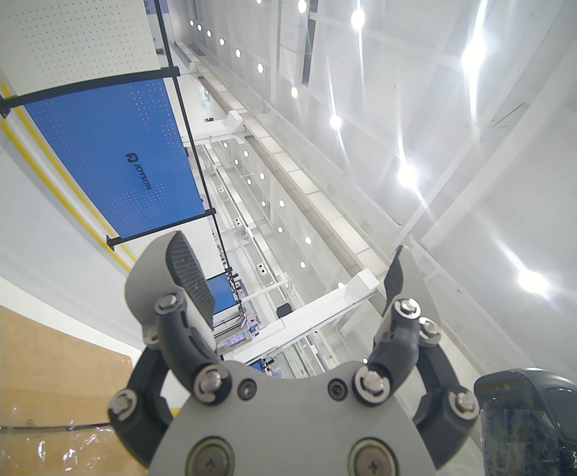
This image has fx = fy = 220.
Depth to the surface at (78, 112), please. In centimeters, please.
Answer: The surface at (78, 112) has a depth from the camera of 141.4 centimeters.
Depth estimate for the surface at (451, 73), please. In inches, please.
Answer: The surface at (451, 73) has a depth from the camera of 143.9 inches.
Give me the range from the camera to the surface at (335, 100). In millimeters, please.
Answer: The surface at (335, 100) lies at roughly 6167 millimeters from the camera.
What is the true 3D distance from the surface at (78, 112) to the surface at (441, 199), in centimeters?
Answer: Going straight from the surface at (78, 112) to the surface at (441, 199) covers 605.8 centimeters.
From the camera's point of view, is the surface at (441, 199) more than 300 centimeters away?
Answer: yes
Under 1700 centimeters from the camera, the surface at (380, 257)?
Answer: yes
